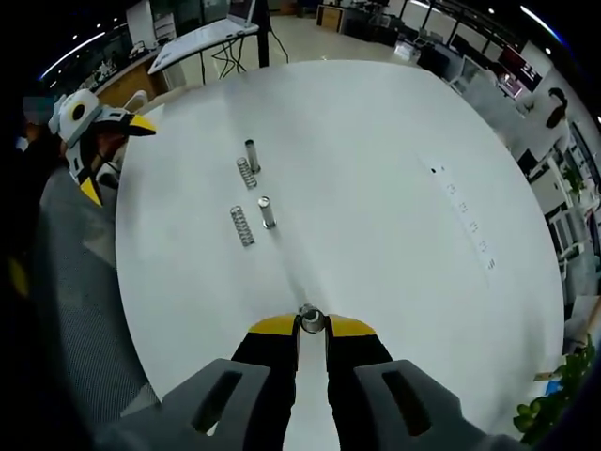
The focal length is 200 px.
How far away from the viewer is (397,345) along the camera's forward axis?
20.5cm

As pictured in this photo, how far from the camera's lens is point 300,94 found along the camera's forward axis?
14.38 inches

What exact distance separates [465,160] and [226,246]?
52.7 centimetres

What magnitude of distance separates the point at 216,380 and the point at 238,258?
19.6 cm

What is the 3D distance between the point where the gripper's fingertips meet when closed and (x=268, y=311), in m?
0.106

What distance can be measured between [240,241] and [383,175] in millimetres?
236

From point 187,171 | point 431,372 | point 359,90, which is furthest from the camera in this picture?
point 359,90

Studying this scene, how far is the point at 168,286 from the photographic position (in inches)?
8.27

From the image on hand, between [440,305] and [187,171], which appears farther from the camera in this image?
[187,171]

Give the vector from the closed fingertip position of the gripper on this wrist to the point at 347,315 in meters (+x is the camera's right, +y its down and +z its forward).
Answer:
(0.043, 0.039, 0.092)

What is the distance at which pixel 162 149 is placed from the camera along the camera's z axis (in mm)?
291

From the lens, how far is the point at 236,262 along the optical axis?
0.231m

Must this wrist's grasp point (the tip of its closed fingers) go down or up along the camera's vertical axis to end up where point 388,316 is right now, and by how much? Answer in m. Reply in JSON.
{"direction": "down", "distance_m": 0.046}

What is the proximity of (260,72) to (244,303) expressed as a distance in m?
0.553

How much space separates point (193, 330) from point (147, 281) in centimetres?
10.1

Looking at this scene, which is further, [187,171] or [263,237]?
[187,171]

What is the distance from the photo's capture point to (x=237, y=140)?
30.2 centimetres

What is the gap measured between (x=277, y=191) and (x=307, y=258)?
0.336ft

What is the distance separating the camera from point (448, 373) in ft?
0.606

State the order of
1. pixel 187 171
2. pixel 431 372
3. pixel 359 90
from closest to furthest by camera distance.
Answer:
pixel 431 372, pixel 187 171, pixel 359 90

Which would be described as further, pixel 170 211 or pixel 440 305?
pixel 170 211

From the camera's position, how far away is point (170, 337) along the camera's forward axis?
0.185 meters

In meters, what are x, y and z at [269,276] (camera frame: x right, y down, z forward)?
(-0.045, 0.055, 0.228)

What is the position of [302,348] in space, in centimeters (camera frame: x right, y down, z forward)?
(-0.6, 13.6, 20.0)

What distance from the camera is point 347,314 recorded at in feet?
0.715

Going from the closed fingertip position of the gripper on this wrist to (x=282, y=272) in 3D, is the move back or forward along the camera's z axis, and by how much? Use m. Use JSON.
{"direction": "forward", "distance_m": 0.106}

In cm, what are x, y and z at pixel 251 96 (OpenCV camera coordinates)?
(-12.6, -29.6, 35.7)
